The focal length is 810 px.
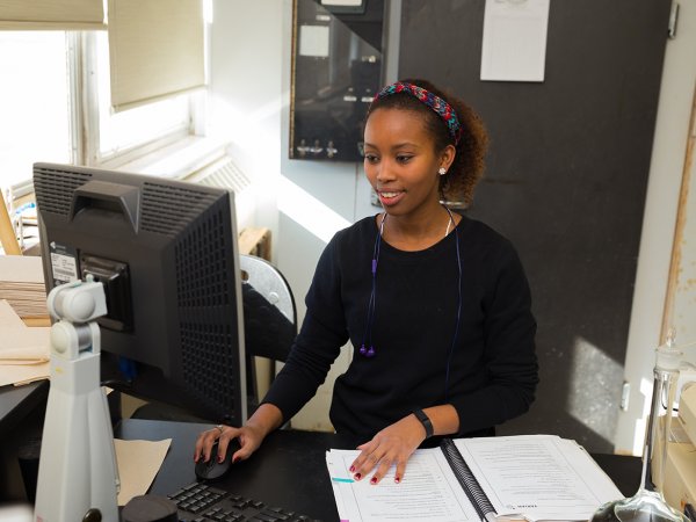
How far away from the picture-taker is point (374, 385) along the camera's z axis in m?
1.58

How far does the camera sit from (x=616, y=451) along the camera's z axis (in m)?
2.81

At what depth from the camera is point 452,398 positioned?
1564 millimetres

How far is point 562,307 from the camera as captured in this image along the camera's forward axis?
2717 millimetres

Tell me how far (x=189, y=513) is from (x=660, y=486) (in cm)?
63

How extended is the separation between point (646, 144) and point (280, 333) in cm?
142

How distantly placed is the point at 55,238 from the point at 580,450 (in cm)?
89

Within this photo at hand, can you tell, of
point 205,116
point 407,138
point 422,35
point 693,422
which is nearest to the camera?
point 693,422

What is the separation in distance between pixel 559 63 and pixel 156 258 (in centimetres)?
187

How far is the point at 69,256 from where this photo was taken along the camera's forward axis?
1130 millimetres

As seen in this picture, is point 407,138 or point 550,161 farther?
point 550,161

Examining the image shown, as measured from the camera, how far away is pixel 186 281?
1030 mm

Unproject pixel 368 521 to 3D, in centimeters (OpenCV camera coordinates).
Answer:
(3, 36, 112)

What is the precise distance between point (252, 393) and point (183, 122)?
206 cm

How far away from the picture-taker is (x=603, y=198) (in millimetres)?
2629

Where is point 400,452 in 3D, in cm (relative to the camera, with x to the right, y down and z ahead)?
(8, 30, 128)

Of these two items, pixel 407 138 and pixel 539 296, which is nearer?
pixel 407 138

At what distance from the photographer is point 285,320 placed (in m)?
1.91

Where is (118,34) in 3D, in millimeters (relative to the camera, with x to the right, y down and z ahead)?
(-692, -685, 2436)

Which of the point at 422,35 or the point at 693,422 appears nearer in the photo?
the point at 693,422

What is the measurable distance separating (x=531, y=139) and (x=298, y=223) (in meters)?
0.84

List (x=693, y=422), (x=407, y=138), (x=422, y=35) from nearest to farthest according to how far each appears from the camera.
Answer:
(x=693, y=422) → (x=407, y=138) → (x=422, y=35)

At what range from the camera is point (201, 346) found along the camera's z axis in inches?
41.6
